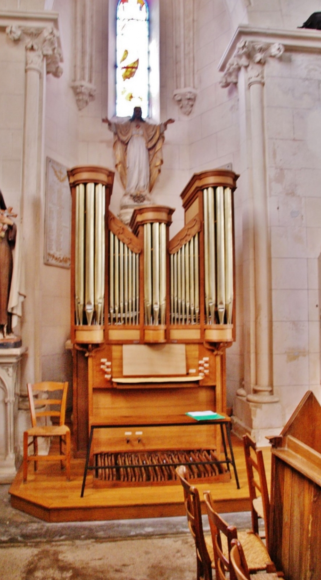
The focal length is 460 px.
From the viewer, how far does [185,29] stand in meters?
8.39

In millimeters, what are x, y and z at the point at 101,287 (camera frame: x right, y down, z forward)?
(-634, -31, 4955)

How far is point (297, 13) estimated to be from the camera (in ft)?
21.7

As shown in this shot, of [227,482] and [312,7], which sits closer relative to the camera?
[227,482]

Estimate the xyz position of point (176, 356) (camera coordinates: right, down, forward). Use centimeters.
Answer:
(19, 75, 517)

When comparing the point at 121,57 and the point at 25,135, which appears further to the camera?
the point at 121,57

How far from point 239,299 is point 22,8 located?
16.5ft

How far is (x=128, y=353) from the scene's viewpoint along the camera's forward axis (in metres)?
5.12

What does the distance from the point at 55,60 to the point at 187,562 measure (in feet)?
20.3

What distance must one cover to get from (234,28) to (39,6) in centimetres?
290

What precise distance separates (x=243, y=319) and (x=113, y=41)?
19.1 feet

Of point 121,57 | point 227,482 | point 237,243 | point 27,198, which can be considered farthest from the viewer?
point 121,57

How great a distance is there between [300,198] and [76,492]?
15.2 ft

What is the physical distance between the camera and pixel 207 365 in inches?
205

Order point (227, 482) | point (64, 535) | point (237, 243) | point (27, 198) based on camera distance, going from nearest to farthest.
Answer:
point (64, 535)
point (227, 482)
point (27, 198)
point (237, 243)

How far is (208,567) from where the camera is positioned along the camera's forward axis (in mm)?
2342

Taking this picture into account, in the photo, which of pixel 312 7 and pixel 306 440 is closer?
pixel 306 440

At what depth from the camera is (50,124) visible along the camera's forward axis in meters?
7.26

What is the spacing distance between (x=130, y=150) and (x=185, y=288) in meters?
3.78

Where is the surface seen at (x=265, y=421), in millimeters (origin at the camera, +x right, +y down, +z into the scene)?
(1357, 1705, 5979)

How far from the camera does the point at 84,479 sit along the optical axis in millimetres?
4188

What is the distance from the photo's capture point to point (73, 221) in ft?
16.5

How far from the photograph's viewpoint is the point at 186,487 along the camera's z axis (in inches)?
96.8
